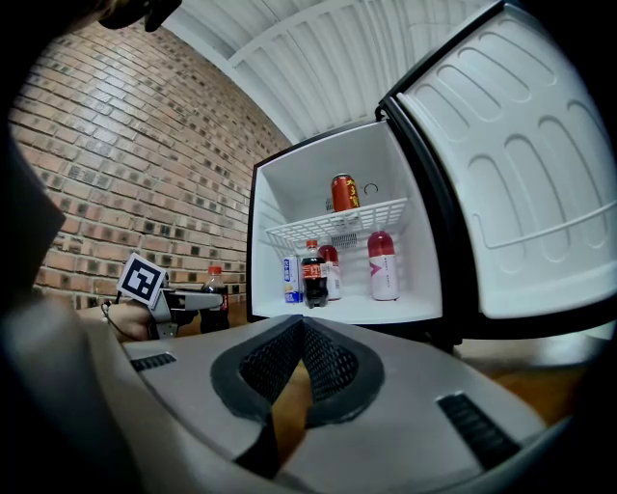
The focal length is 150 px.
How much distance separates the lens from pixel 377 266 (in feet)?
1.031

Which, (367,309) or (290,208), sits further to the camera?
(290,208)

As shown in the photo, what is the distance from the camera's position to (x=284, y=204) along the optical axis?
0.496 m

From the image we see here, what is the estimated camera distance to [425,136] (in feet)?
0.525

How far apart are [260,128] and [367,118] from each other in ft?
4.791

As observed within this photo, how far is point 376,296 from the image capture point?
12.34 inches

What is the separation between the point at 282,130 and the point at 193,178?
1.278 meters

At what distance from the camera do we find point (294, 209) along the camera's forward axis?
1.808ft

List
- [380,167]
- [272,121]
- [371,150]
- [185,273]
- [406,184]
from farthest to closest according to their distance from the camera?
[272,121] > [185,273] > [380,167] > [371,150] > [406,184]

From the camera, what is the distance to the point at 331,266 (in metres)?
0.404

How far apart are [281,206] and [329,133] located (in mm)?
266

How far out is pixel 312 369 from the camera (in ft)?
0.276

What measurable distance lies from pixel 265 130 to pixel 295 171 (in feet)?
3.651

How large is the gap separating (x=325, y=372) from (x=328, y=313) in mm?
218

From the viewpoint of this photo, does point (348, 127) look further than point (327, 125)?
No

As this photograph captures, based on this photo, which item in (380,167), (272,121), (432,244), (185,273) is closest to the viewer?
(432,244)

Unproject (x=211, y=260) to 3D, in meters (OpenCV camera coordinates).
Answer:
(-0.471, 0.082, 0.629)

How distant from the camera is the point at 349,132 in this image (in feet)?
0.977

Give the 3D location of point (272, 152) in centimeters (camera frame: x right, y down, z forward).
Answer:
(-32.6, -82.3, 116.8)

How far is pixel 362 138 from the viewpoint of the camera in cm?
30.8

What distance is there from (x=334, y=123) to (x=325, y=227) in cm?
202.9

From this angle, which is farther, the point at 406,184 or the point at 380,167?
the point at 380,167

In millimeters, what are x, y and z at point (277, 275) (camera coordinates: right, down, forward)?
(-90, 90, 406)
